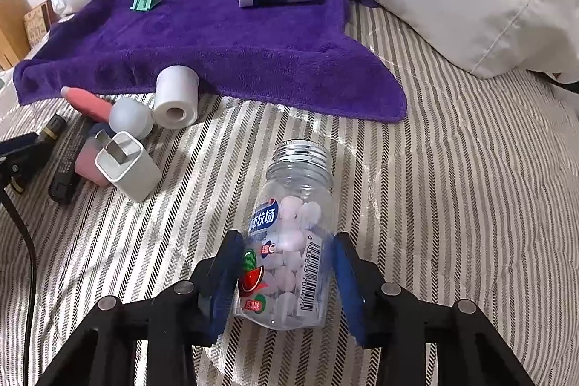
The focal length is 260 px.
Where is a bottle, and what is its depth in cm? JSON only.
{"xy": [283, 286], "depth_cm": 8.3}
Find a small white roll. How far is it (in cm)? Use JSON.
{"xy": [174, 111], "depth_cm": 14.8}
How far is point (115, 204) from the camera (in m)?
0.133
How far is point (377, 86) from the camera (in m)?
0.151
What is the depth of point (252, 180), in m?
0.142
